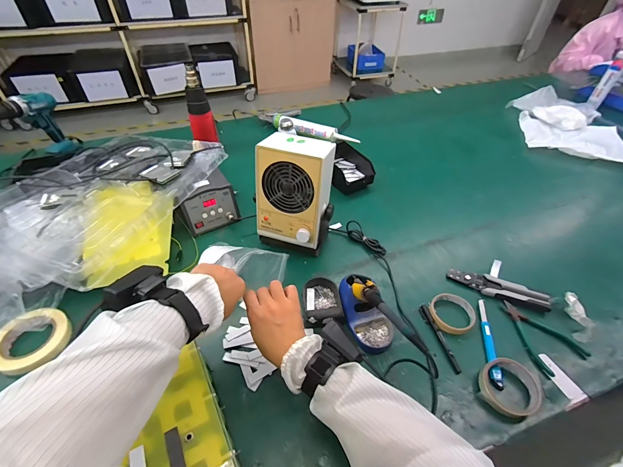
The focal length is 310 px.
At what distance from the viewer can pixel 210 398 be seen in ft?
1.253

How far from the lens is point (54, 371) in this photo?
230mm

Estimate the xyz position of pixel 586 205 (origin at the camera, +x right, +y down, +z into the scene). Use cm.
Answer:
(76.7, -7.9, 87.9)

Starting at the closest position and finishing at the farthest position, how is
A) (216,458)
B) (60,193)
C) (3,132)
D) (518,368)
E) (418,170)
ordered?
(216,458)
(518,368)
(60,193)
(418,170)
(3,132)

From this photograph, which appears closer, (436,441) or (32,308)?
(436,441)

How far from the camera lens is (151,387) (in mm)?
280

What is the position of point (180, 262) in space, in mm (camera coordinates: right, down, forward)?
(-294, 66, 708)

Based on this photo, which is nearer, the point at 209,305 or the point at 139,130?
the point at 209,305

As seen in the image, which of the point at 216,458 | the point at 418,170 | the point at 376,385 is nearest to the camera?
the point at 216,458

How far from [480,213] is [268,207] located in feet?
1.879

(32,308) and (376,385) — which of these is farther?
(32,308)

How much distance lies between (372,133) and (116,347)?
1.041 metres

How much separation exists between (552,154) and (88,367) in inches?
50.97

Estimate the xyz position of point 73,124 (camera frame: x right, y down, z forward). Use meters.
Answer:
(-1.655, -0.761, 2.187)

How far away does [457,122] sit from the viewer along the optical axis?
1.208 meters

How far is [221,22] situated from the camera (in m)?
2.358

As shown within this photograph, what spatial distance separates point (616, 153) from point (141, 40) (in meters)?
2.807

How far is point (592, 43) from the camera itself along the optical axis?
1.528 metres

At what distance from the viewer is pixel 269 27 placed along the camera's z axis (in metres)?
2.449

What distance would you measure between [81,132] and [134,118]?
1.214 ft

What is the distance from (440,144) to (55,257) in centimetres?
112.1

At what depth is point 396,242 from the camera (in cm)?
77.0

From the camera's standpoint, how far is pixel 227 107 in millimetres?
2632
